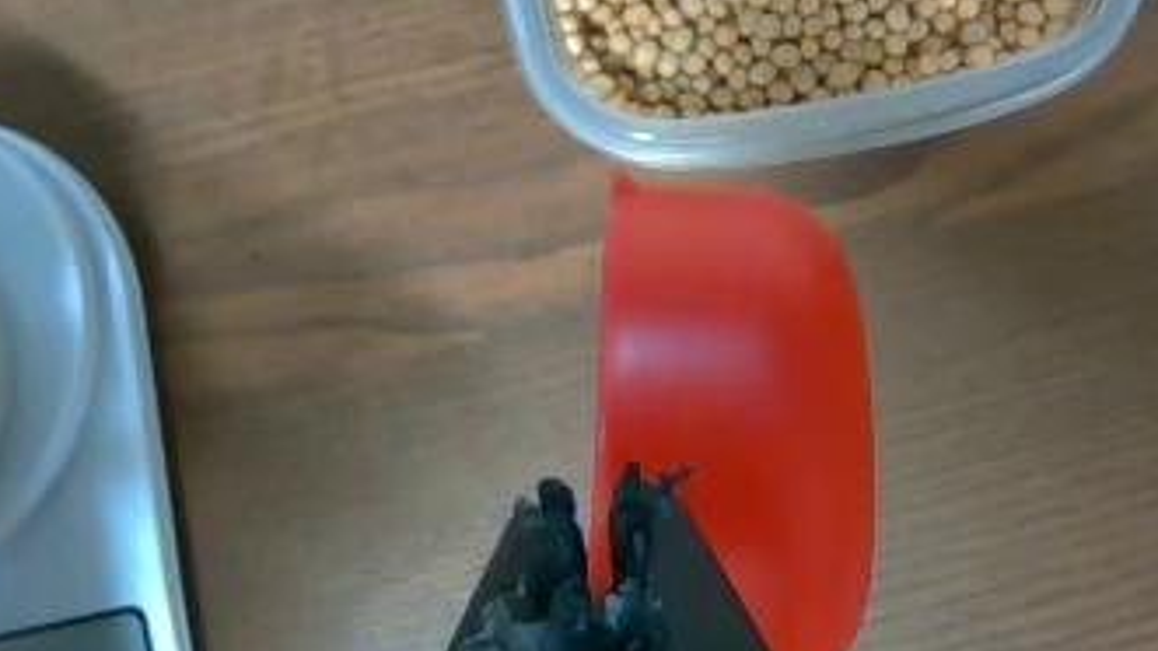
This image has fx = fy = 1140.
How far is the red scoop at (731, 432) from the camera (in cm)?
11.3
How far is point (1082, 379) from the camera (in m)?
0.32
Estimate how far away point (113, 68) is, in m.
0.38
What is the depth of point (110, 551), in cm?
31.7
